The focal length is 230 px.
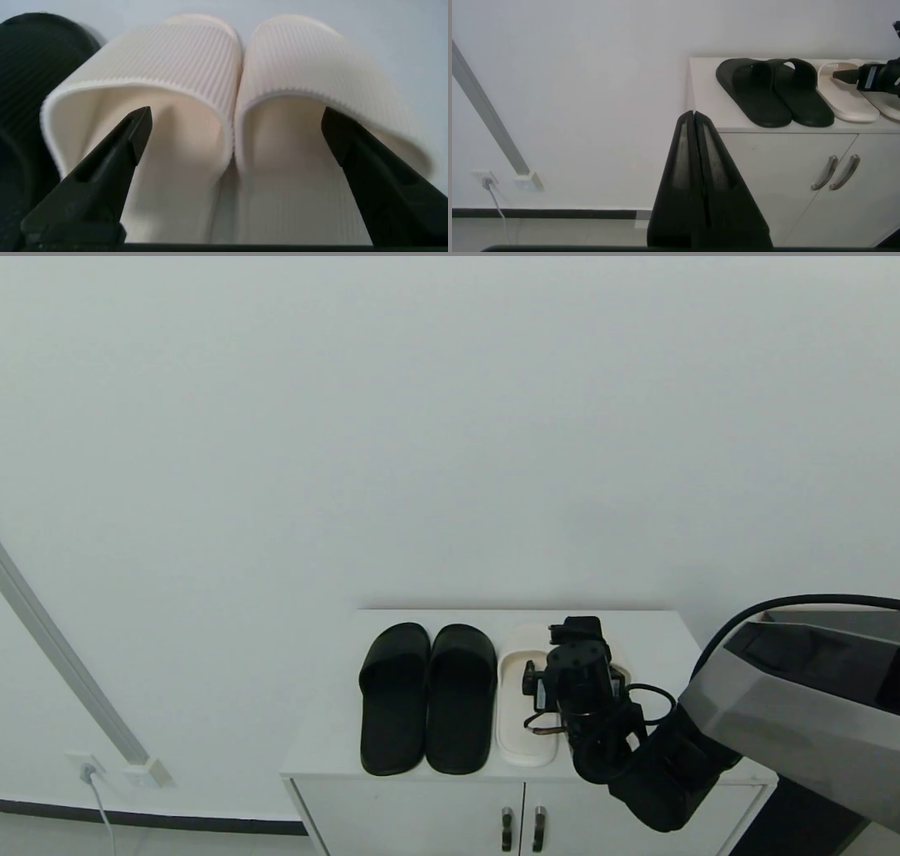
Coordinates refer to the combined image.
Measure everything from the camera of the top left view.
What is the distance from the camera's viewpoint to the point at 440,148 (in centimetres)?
16.9

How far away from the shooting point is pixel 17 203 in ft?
0.415

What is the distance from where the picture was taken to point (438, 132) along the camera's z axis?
171mm

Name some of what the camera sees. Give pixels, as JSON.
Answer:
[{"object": "white slippers", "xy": [209, 77]}]

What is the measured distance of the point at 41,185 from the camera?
0.427 ft
